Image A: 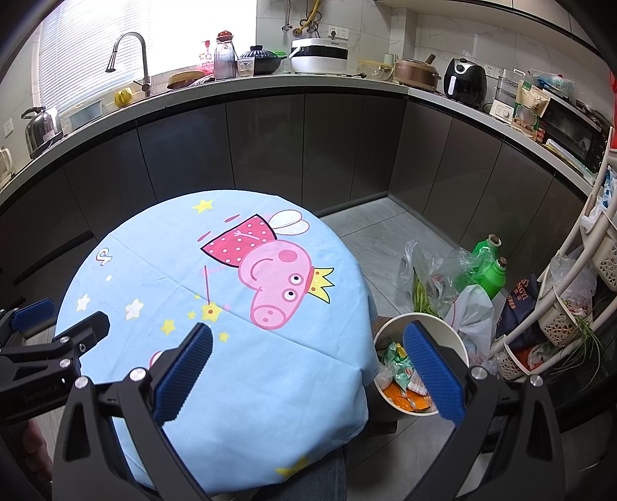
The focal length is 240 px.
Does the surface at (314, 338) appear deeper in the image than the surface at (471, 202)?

nope

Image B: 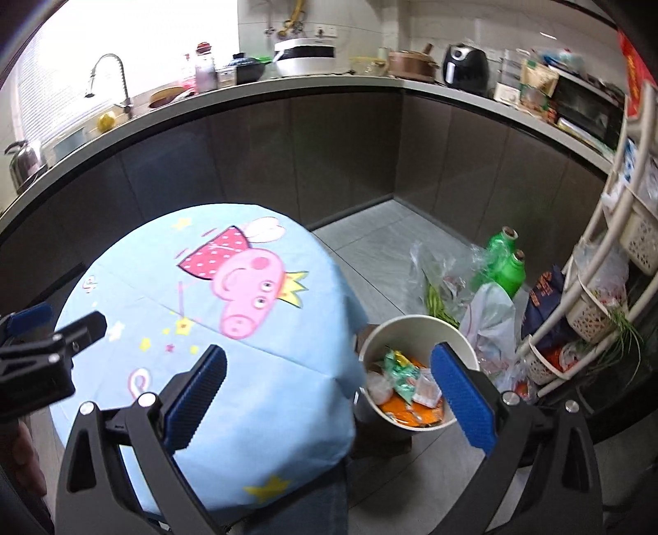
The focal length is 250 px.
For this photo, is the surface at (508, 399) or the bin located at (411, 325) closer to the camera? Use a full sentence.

Looking at the surface at (508, 399) and the bin located at (411, 325), what sits nearer the lens is the surface at (508, 399).

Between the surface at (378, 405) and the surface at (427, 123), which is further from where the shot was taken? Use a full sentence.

Of the surface at (427, 123) and the surface at (378, 405), the more distant from the viewpoint is the surface at (427, 123).

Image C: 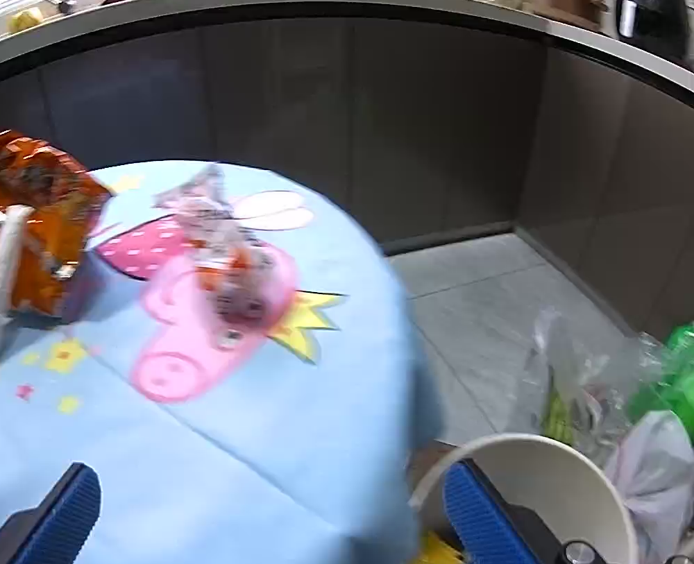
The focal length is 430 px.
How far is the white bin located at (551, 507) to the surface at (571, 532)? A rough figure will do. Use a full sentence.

In the real scene, the white bin located at (551, 507) and the surface at (571, 532) are separated by 32 mm, point to point.

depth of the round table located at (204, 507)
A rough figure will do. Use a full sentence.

The camera is separated from the round table located at (204, 507) by 159 mm.

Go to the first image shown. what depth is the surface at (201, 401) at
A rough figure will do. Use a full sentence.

The depth of the surface at (201, 401) is 207 mm.

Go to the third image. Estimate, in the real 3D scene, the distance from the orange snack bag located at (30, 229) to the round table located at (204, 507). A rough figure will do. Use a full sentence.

The actual distance between the orange snack bag located at (30, 229) and the round table located at (204, 507) is close to 223 mm.

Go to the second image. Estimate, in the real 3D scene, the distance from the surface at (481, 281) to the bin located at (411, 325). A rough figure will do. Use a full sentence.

A straight line from the surface at (481, 281) to the bin located at (411, 325) would be 551 mm long.

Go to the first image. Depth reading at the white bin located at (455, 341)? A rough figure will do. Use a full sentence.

The white bin located at (455, 341) is at a depth of 368 mm.

